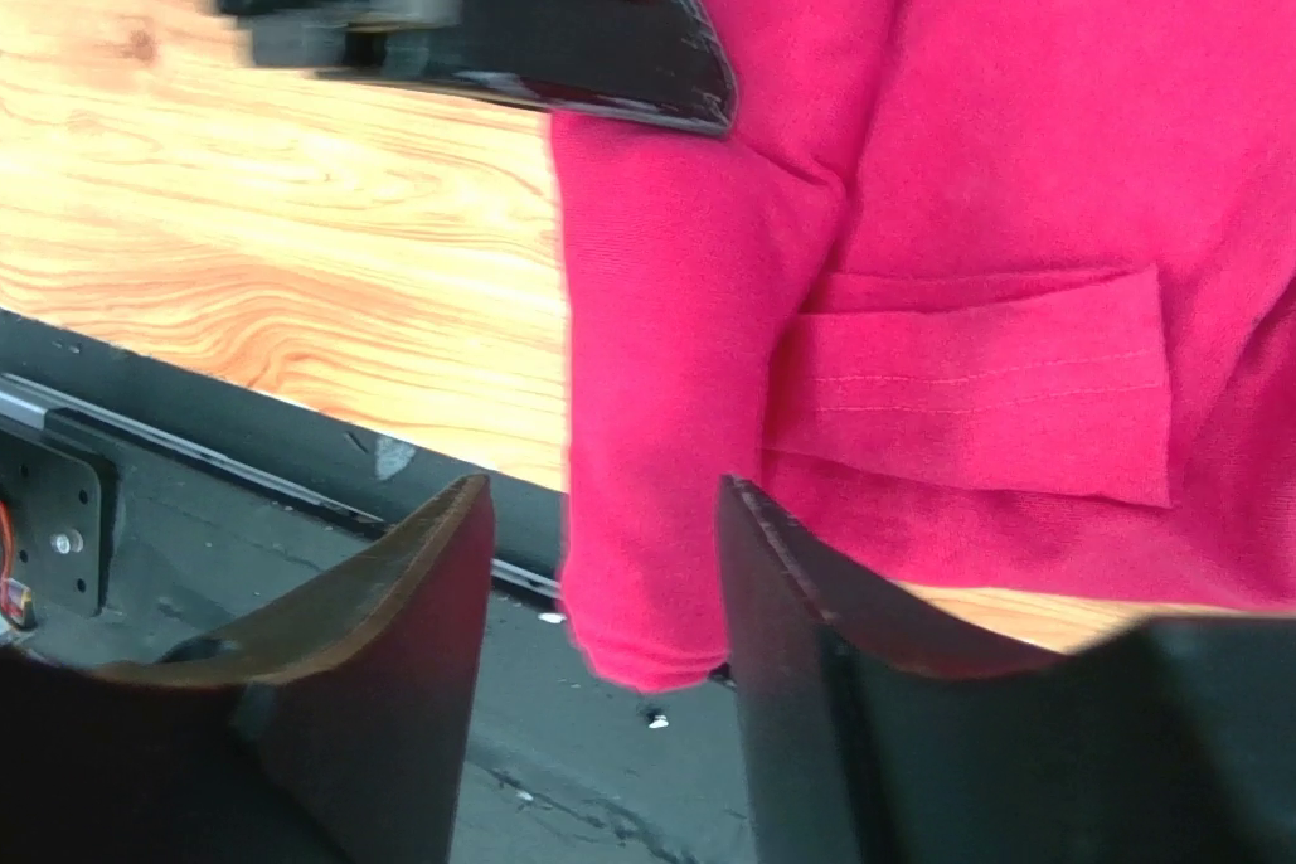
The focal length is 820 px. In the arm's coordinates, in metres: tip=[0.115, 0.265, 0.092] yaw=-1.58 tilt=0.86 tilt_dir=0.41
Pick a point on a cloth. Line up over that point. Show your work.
Cloth: at (1004, 305)
Where the gripper would land: (673, 467)
Gap right in the image ~ 0.066 m
Gap up in the image ~ 0.036 m
Image right, in the arm's axes = (cos(yaw), sin(yaw)) = (cos(-1.58), sin(-1.58)) = (-0.009, -1.000)
Image up, in the arm's axes = (-sin(yaw), cos(yaw)) = (1.000, -0.009)
Move = gap right * image right + gap up * image up = 0.066 * (-0.009, -1.000) + 0.036 * (1.000, -0.009) = (0.035, -0.066) m
Goal = tip + move = (0.115, 0.265) + (0.035, -0.066) = (0.150, 0.199) m
Length of the move = sqrt(0.035**2 + (-0.066)**2) = 0.075 m
Lined up to begin with (within 0.02 m)? 0.075 >= 0.02, so no
